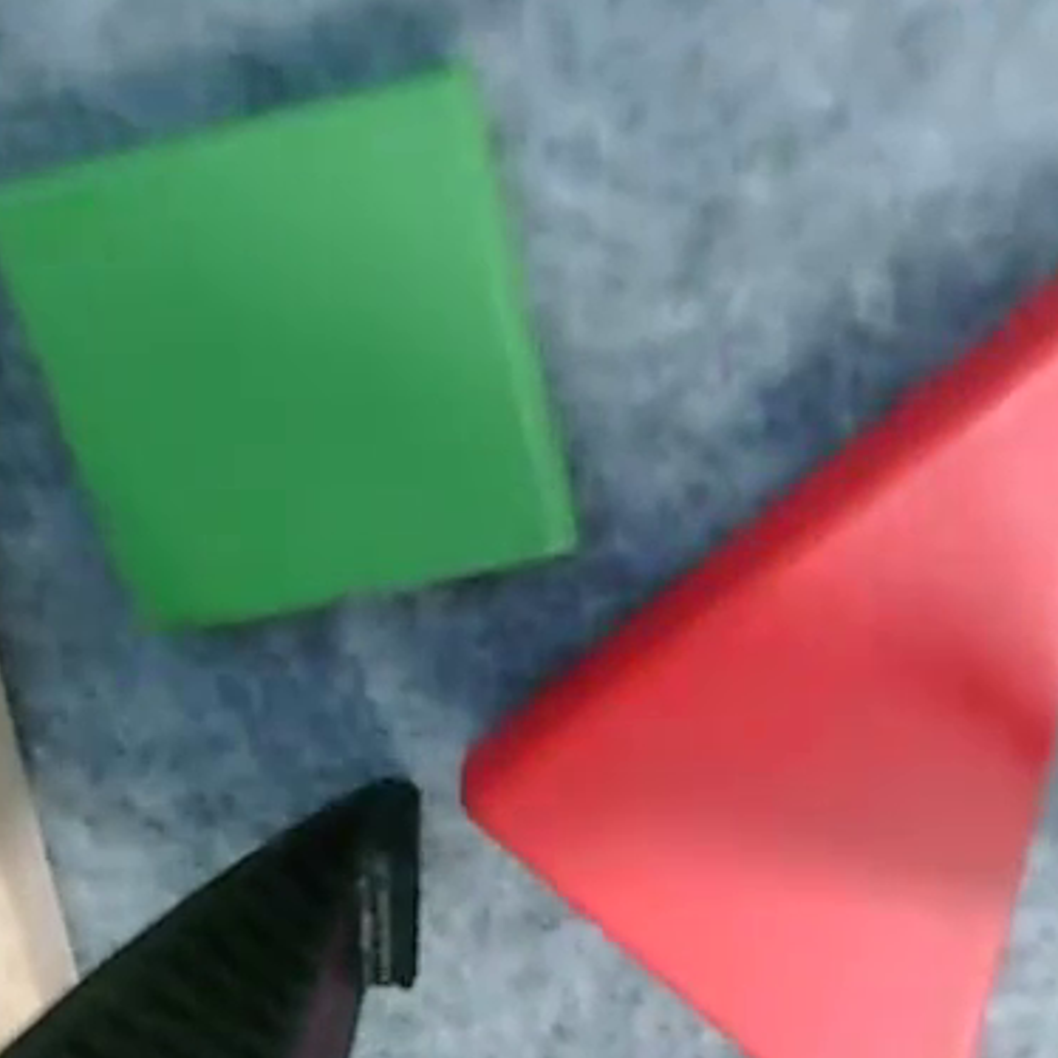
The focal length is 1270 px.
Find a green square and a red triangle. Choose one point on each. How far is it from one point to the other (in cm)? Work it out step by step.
Green square: at (284, 338), depth ≈ 9.0 cm
Red triangle: at (835, 782), depth ≈ 10.6 cm
Gap in the image plane ≈ 5.5 cm
Depth gap = 10.6 − 9.0 = 1.6 cm
Total distance = √(gap in the image plane² + depth gap²) = √(5.5² + 1.6²) = 5.7 cm
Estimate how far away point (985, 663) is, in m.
0.10
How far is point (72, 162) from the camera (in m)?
0.10
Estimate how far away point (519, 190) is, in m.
0.10
